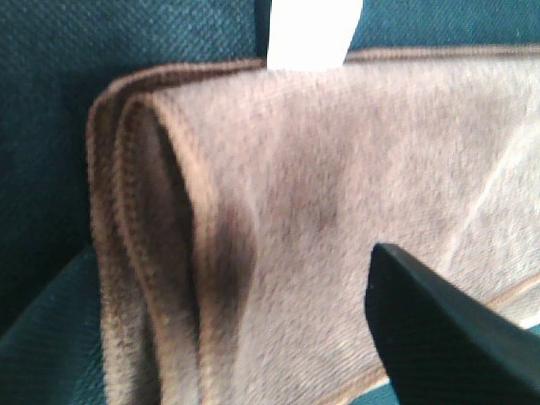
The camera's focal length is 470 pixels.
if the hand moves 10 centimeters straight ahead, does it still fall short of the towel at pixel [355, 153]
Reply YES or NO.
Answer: NO
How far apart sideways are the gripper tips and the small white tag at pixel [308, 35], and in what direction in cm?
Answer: right by 2.4 centimeters
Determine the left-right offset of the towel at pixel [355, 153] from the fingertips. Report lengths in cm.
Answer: right by 4.1 centimeters
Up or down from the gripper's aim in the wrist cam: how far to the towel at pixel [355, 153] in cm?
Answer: up by 1.7 centimeters
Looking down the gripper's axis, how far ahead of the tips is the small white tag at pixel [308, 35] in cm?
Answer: 4.7 centimeters
